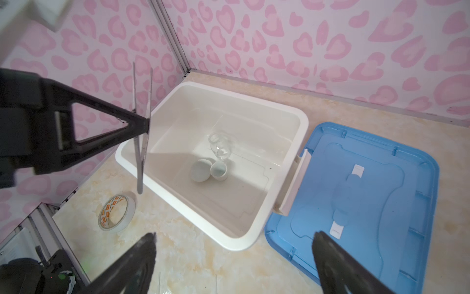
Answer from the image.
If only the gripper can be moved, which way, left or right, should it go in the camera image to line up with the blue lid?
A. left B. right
B
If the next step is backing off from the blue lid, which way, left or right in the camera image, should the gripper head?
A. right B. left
B
